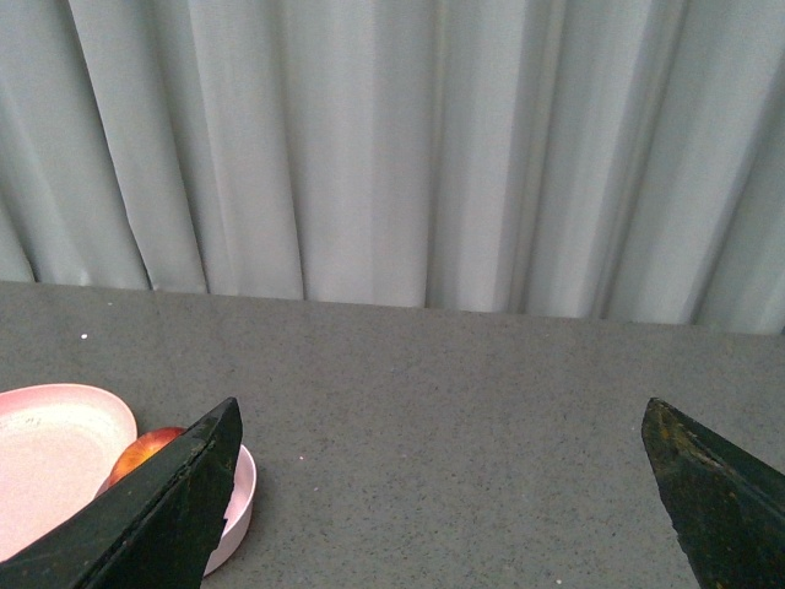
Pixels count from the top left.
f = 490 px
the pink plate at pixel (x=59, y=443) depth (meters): 0.467
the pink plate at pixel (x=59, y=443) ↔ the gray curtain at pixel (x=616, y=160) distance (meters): 0.666
